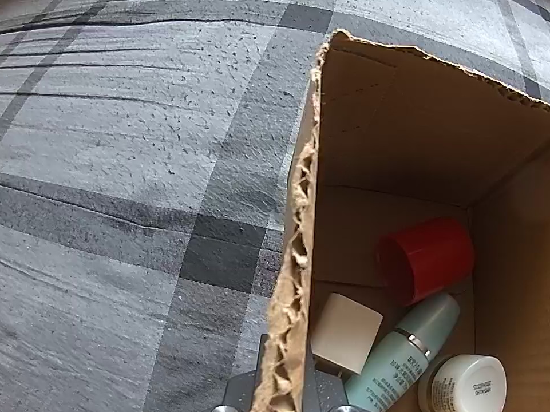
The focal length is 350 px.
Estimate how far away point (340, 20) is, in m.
0.268
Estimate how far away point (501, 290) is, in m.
0.187
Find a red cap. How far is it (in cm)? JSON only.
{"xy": [428, 257], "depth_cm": 17.8}
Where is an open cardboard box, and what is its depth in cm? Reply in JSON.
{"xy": [545, 261], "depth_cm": 15.4}
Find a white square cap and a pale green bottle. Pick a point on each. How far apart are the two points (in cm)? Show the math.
White square cap: pixel (344, 331), depth ≈ 16.4 cm
Pale green bottle: pixel (402, 351), depth ≈ 16.8 cm
Difference in the image plane ≈ 3.4 cm
Depth difference = 16.8 - 16.4 = 0.4 cm
Distance = √(difference in the image plane² + depth difference²) = √(3.4² + 0.4²) = 3.4 cm
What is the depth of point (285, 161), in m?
0.219
